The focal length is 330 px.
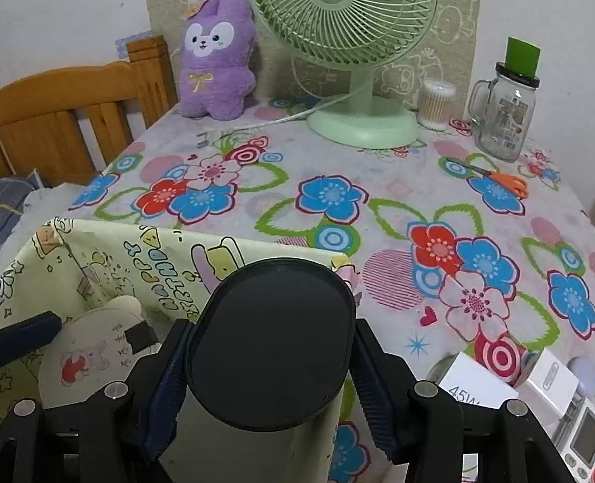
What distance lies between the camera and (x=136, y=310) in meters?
0.16

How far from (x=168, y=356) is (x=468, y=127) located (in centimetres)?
58.6

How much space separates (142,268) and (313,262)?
11.0 centimetres

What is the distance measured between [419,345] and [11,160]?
45.85 inches

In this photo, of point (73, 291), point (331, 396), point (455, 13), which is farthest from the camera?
point (455, 13)

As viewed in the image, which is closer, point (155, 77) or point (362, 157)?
point (362, 157)

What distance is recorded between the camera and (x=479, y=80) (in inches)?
18.40

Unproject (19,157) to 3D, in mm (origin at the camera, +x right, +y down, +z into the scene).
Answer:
(-844, -265, 700)

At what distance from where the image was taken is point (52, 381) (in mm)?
119

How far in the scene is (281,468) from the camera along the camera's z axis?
0.16 meters

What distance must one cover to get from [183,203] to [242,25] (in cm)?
31.1

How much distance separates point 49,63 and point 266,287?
2.707ft

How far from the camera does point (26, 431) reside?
48mm

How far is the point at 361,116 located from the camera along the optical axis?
44.5 centimetres

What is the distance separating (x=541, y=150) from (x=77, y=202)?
75.7 centimetres

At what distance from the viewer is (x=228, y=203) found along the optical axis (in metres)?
0.34

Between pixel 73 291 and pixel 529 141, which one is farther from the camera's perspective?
pixel 529 141

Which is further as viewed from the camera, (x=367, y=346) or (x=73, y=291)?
(x=73, y=291)

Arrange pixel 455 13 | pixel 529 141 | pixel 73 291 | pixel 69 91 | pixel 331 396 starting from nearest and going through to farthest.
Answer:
pixel 331 396, pixel 73 291, pixel 455 13, pixel 529 141, pixel 69 91

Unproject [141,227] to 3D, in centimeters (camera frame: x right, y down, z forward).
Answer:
(-8.5, -0.8, 16.4)

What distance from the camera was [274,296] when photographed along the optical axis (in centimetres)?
12.1

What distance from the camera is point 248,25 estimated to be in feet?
1.39

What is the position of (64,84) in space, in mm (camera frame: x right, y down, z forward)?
(-517, -361, 530)
